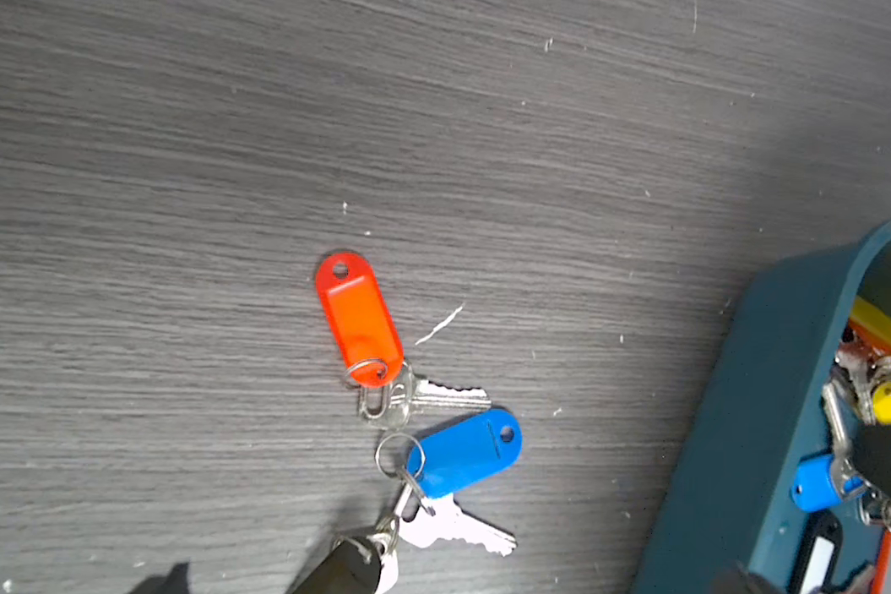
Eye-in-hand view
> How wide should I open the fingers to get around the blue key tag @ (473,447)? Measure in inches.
about 0.9 inches
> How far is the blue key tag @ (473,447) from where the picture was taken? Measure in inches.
about 8.7 inches
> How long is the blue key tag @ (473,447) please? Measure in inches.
about 1.8 inches
